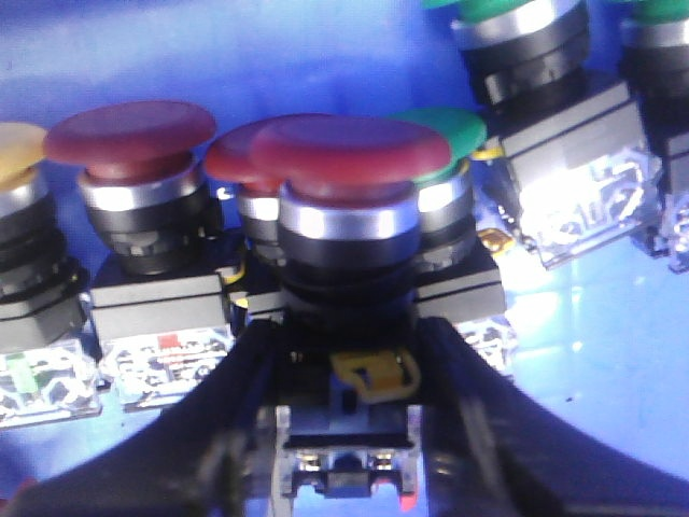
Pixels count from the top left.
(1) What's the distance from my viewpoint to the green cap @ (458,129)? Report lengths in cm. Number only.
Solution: 12.5
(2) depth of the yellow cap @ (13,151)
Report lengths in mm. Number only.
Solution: 119
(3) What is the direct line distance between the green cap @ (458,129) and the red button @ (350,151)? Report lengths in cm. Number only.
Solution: 4.4
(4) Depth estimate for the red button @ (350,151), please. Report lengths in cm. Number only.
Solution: 9.0
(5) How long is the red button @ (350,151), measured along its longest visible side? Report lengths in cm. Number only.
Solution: 3.7
